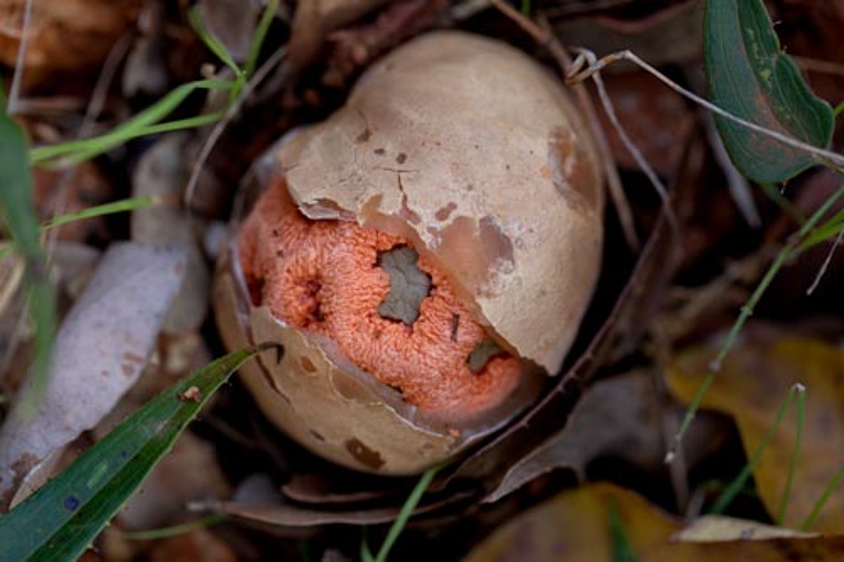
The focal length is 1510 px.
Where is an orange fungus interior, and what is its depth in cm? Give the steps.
Position in the image: (353, 297)
Endpoints: (245, 223), (502, 399)
Size in pixels = sqrt((502 - 245)^2 + (399 - 223)^2) = 311 px
Physical size ≈ 3.6 cm
Distance = focal length * physical size / size in pixels = 1510 * 3.6 / 311 = 17.5 cm
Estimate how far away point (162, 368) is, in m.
0.20
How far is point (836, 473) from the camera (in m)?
0.20
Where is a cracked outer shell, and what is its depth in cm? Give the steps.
Position in the image: (468, 181)
Endpoints: (360, 80), (589, 292)
Size in pixels = sqrt((589 - 360)^2 + (292 - 80)^2) = 312 px
Physical size ≈ 3.6 cm
Distance = focal length * physical size / size in pixels = 1510 * 3.6 / 312 = 17.4 cm
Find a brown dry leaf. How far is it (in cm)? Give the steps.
Position in the image: (615, 432)
Endpoints: (486, 498), (721, 419)
Size in pixels = sqrt((721 - 486)^2 + (498 - 419)^2) = 248 px
Physical size ≈ 3.4 cm
Distance = focal length * physical size / size in pixels = 1510 * 3.4 / 248 = 20.7 cm
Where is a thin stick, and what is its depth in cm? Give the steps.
Position in the image: (228, 120)
Endpoints: (184, 201), (282, 48)
Size in pixels = sqrt((282 - 184)^2 + (201 - 48)^2) = 182 px
Physical size ≈ 2.3 cm
Distance = focal length * physical size / size in pixels = 1510 * 2.3 / 182 = 19.1 cm
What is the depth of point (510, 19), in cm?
19.7
